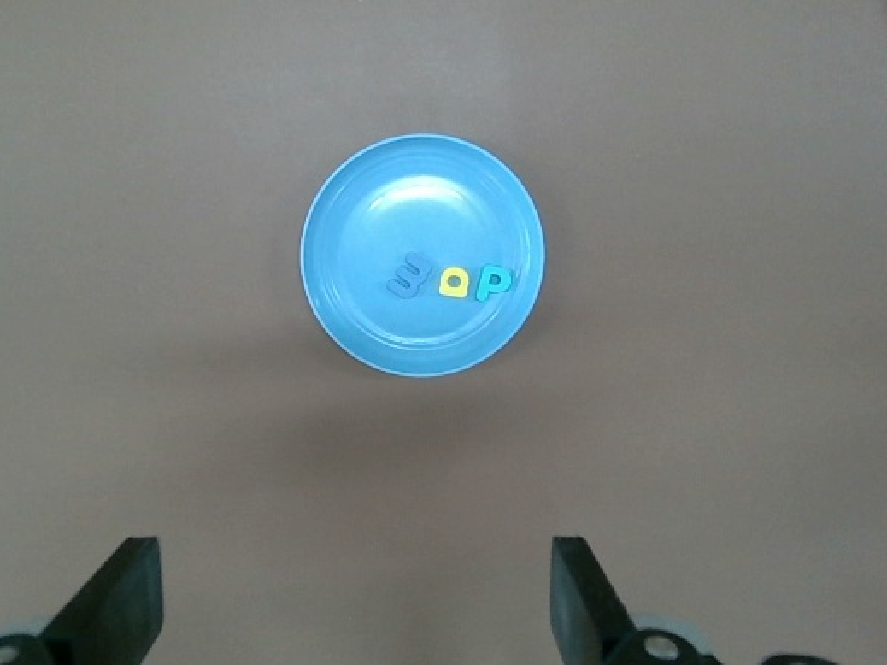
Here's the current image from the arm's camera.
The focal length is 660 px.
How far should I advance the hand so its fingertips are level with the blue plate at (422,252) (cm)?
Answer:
It's 39.7 cm.
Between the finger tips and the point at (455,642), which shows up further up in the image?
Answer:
The finger tips are further up in the image.
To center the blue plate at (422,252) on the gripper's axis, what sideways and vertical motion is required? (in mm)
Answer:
Shift 29 mm to the right and 69 mm up.
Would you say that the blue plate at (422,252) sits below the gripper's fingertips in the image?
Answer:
No.
